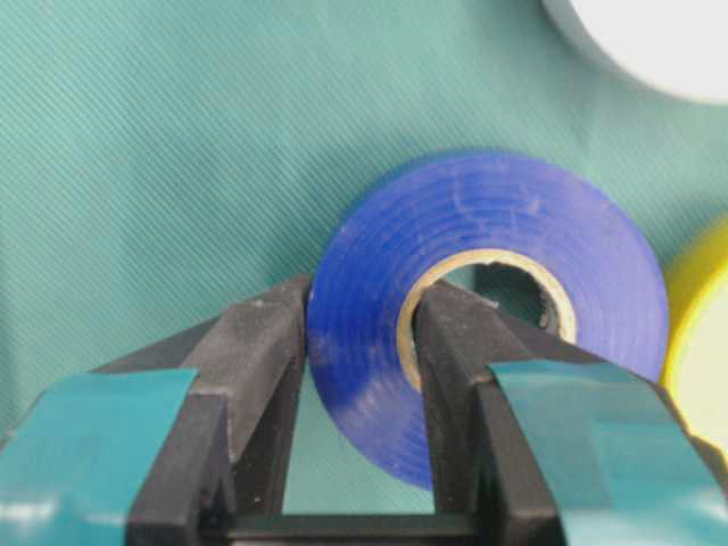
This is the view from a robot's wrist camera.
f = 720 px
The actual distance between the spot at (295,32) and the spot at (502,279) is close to seventy-one millimetres.
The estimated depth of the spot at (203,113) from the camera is one hundred fifty-six millimetres.
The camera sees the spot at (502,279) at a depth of one hundred sixty-four millimetres.
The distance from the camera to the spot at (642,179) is one hundred sixty-two millimetres.
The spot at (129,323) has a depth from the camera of one hundred sixty-nine millimetres.
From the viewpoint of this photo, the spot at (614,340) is one hundred thirty-eight millimetres away.
